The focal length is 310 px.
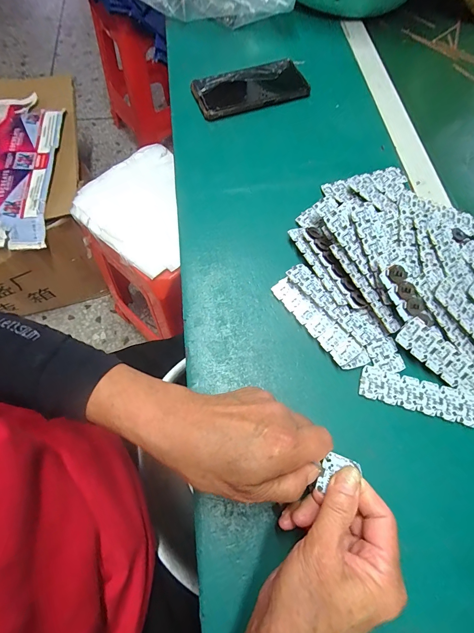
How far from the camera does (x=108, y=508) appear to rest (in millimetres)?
309

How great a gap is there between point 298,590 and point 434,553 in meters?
0.146

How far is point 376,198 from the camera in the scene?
0.371m

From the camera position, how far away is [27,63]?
6.031 feet

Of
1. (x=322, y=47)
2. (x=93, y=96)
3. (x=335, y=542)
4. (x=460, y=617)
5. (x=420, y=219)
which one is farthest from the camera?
(x=93, y=96)

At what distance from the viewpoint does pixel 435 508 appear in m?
0.262

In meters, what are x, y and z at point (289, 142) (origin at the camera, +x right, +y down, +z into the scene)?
(0.073, -0.239, 0.430)

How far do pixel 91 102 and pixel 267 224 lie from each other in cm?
186.0

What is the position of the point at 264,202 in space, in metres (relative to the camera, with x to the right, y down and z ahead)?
(0.034, -0.142, 0.393)

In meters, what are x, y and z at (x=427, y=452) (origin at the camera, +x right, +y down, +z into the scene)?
(0.169, 0.121, 0.278)

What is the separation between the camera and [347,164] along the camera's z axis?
0.420 meters

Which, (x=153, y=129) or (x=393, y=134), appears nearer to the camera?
(x=393, y=134)

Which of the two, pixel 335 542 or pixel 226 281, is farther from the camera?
pixel 226 281

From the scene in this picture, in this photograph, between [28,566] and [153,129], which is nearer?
[28,566]

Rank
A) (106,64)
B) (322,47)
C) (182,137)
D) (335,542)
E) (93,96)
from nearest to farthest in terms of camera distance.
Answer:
(335,542), (182,137), (322,47), (106,64), (93,96)

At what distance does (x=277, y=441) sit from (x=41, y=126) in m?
1.135

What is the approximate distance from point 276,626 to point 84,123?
6.372 ft

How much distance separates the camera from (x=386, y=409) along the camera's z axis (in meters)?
0.291

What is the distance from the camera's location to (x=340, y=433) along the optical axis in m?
0.285

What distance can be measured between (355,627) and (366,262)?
0.280 metres

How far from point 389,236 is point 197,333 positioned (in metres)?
0.224

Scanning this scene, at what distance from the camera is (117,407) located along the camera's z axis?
0.220 m

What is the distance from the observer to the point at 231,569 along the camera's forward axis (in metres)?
0.246
